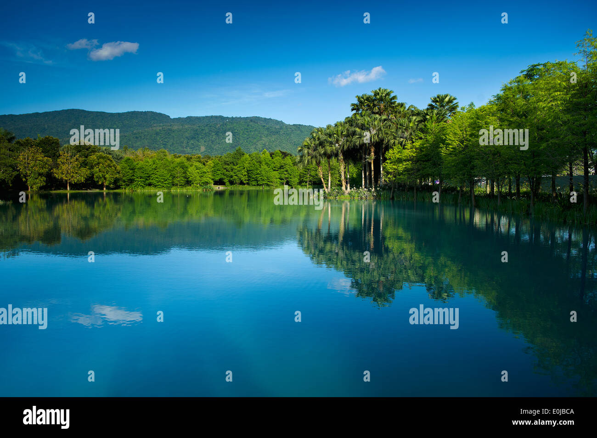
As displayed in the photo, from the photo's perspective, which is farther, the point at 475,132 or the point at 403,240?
the point at 475,132

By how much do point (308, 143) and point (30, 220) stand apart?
46275mm

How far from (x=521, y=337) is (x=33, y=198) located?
71645mm

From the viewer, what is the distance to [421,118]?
6494 centimetres

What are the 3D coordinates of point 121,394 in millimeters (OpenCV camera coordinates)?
(-2716, 2687, 5930)

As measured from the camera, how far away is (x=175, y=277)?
1306 cm

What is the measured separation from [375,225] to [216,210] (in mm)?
20443

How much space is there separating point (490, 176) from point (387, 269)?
2925 centimetres

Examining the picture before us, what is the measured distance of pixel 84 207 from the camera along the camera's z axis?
43.7 metres

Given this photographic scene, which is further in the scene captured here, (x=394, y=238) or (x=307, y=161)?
(x=307, y=161)

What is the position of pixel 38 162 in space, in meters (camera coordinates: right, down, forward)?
(-49.38, -10.78, 73.69)

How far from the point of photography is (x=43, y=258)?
16.1 m

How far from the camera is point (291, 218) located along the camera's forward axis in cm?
3262

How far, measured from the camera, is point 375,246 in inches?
738

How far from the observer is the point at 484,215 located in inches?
1351

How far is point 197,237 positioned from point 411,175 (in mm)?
40962

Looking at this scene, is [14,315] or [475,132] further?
[475,132]

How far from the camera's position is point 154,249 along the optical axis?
18.0 metres

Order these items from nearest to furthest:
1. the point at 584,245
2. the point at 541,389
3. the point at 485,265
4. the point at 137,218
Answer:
the point at 541,389 → the point at 485,265 → the point at 584,245 → the point at 137,218

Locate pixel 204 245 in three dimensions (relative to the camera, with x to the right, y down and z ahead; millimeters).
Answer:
(-4722, 1321, 19391)

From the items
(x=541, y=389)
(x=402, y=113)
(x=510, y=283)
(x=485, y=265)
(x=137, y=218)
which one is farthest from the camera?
(x=402, y=113)

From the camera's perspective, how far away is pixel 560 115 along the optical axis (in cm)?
2403
